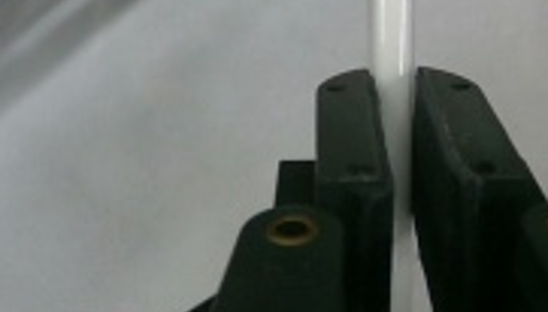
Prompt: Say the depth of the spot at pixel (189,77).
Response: Approximately 6.2 in.

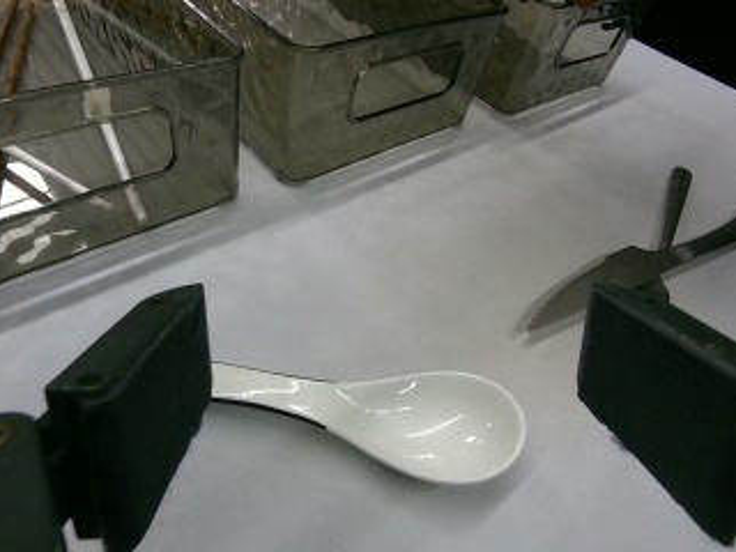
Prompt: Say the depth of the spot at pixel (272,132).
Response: Approximately 10.0 in.

